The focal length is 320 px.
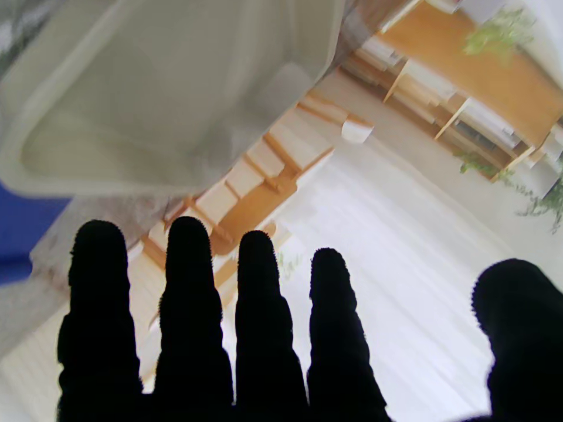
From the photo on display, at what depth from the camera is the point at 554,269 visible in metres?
0.49

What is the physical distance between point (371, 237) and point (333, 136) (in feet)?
0.62

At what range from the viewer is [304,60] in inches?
14.62

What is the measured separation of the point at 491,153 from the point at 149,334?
628 mm

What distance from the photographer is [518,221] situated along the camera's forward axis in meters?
0.51

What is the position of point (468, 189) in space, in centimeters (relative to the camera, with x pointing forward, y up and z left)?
(51.9, 3.4, -30.2)

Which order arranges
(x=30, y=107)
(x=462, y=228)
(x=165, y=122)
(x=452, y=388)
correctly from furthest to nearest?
(x=462, y=228) → (x=452, y=388) → (x=165, y=122) → (x=30, y=107)

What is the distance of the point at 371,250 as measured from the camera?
19.55 inches

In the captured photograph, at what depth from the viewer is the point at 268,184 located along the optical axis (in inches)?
21.26

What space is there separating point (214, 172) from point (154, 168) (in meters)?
0.12

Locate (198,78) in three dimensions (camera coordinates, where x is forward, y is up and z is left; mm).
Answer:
(266, 111, 69)

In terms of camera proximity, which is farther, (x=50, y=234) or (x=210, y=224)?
(x=210, y=224)

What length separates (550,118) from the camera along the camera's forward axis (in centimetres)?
57.5

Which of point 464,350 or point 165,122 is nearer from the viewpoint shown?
point 165,122

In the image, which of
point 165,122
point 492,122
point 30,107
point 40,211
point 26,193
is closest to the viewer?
point 30,107

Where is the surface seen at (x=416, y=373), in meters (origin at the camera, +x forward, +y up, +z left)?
(0.446, -0.226, -0.188)

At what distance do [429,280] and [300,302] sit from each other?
0.641ft

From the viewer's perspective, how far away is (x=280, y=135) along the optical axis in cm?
57.1

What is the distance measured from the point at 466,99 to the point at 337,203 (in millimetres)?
305

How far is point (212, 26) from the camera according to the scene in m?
0.23

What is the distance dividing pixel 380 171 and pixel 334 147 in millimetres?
87

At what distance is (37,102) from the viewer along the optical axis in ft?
0.40

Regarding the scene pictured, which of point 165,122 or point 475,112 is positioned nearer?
point 165,122
